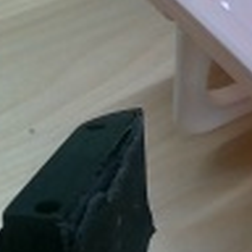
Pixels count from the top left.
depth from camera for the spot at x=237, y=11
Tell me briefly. The spot at x=237, y=11 sits about 22.3 centimeters away.
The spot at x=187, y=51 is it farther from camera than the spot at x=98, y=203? yep
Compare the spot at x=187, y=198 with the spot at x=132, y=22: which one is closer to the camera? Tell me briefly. That would be the spot at x=187, y=198.
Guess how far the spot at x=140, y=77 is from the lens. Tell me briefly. That's 31.8 centimeters.
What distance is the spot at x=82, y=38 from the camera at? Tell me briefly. About 33.6 centimeters.
